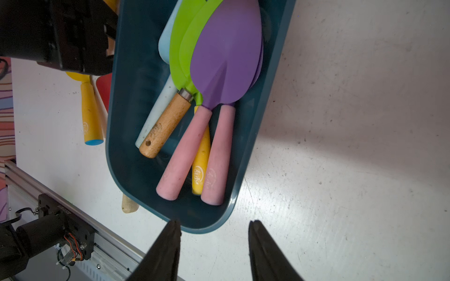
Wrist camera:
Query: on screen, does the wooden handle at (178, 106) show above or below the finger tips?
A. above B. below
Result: A
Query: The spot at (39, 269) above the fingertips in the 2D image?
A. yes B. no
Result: B
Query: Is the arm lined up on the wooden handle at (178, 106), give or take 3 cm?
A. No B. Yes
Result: A
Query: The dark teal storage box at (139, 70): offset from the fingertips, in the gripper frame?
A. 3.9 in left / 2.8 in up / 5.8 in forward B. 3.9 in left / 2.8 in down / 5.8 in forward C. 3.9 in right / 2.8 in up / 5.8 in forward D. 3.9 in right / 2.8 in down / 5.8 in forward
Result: A
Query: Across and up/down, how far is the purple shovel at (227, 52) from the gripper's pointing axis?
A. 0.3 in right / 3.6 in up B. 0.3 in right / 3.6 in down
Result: A
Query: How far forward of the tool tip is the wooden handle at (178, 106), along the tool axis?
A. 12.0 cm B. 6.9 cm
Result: A
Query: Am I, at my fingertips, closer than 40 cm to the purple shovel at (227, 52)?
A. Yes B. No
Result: A
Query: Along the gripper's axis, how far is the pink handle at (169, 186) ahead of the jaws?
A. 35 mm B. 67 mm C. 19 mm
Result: B
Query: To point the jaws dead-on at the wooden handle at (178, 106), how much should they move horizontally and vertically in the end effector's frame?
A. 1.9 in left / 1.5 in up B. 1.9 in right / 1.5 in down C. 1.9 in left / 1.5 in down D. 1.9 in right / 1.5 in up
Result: A
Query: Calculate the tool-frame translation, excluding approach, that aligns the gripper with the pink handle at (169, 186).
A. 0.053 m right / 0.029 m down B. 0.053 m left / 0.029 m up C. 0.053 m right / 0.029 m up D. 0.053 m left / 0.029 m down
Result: D
